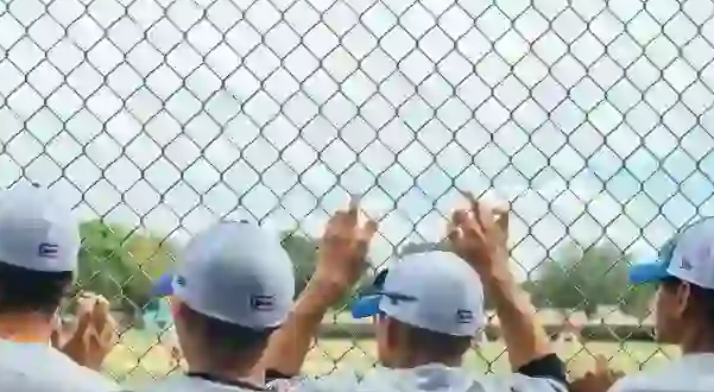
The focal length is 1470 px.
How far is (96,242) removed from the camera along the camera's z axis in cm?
341

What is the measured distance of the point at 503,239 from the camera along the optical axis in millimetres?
3440

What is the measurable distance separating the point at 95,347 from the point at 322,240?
1.89 ft

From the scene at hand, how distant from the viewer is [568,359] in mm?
3946

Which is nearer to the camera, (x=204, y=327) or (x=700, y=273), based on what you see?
(x=204, y=327)

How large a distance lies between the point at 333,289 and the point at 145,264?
1.58 ft

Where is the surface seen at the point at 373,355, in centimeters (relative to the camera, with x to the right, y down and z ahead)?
(5, 46, 427)

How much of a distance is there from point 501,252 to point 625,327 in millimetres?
754

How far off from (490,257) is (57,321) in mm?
998

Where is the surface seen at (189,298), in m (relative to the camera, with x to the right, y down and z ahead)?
(-0.32, 0.20, 2.78)

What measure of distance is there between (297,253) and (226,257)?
0.71 meters

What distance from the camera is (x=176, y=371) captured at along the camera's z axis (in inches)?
119

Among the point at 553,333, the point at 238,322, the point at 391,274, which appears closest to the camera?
the point at 238,322

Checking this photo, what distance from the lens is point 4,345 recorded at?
277cm

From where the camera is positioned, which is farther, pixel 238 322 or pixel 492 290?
pixel 492 290

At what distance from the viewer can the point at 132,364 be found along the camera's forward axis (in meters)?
4.38

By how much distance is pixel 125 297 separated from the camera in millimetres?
3652

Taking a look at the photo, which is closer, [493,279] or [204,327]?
[204,327]

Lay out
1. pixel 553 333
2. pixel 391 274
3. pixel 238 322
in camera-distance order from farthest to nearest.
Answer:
pixel 553 333 → pixel 391 274 → pixel 238 322

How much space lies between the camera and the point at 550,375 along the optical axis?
3.31 metres

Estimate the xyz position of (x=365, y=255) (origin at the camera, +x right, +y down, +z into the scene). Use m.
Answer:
(0.02, 0.14, 3.36)

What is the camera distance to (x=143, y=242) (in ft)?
11.4

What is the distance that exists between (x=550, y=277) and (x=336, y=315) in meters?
0.61
